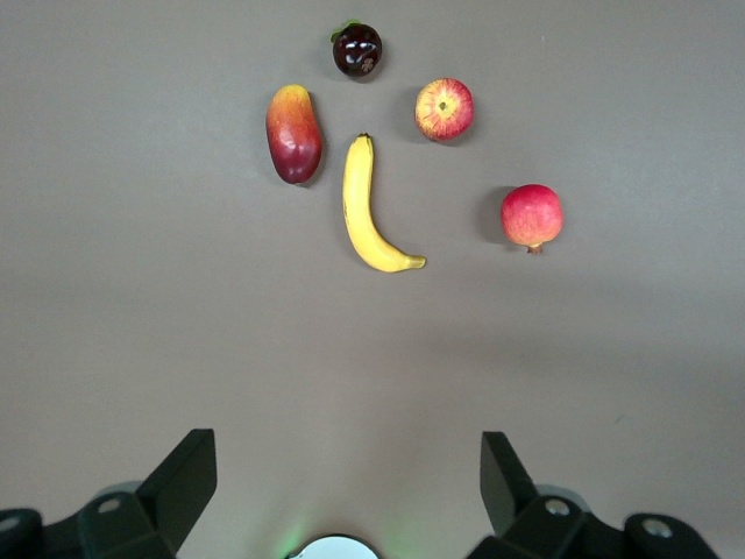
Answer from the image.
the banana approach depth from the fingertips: 44cm
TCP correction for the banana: Right 1cm / up 7cm
